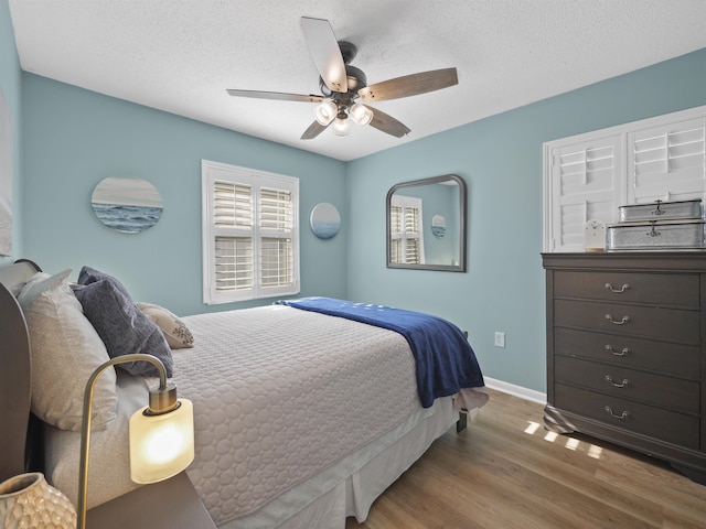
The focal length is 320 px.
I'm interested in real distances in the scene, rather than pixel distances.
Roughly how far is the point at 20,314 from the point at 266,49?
197 centimetres

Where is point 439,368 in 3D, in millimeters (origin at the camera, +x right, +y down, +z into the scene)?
(515, 620, 1934)

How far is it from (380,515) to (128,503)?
1204 millimetres

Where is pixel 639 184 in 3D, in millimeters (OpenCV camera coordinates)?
(2033, -568, 2307)

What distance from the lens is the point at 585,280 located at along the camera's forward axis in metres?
2.16

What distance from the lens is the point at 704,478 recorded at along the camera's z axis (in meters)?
1.75

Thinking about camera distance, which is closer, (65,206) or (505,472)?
(505,472)

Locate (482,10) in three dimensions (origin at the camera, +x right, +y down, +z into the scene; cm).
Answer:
(69, -135, 173)

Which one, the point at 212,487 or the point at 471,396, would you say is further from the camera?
the point at 471,396

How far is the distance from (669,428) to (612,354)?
451mm

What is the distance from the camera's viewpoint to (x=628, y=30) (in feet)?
6.15

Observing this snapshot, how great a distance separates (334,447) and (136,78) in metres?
2.78

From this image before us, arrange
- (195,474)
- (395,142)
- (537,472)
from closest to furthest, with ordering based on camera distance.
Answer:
1. (195,474)
2. (537,472)
3. (395,142)

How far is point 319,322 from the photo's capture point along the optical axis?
222 cm

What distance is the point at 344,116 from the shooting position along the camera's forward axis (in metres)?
2.10

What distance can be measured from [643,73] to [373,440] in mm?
3000

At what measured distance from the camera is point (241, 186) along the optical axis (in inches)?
135

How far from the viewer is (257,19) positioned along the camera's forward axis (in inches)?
69.6

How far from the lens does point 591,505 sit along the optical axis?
1621 millimetres

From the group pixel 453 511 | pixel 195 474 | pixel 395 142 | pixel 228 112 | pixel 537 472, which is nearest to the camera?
pixel 195 474

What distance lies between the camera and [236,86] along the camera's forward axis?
246cm

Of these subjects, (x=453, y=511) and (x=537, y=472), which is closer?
(x=453, y=511)

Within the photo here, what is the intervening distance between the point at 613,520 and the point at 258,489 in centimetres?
166
